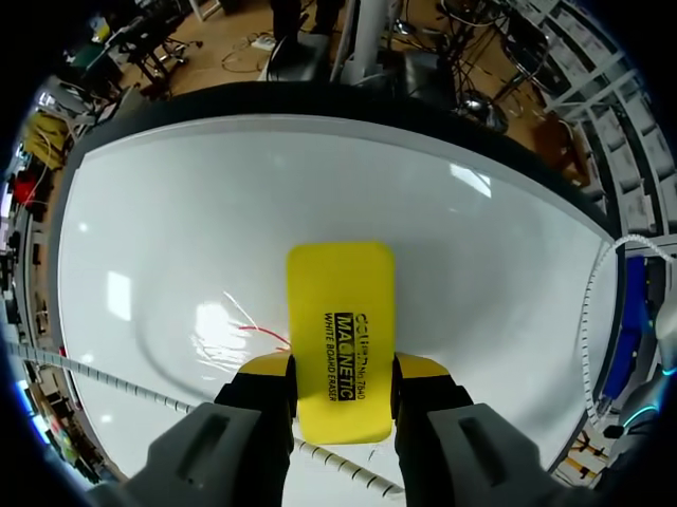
By my estimate, the spot at (479, 310) is 0.130 m from the camera.
The spot at (408, 138) sits 0.134 m from the camera.
Checking the spot at (327, 398) against the spot at (260, 219), the one with less depth is the spot at (327, 398).
The camera sees the spot at (308, 262) at a depth of 0.094 m.
In camera coordinates, the spot at (494, 241) has a depth of 0.134 m.
Relative to the camera, the spot at (359, 82) sits at a depth of 0.627 m.
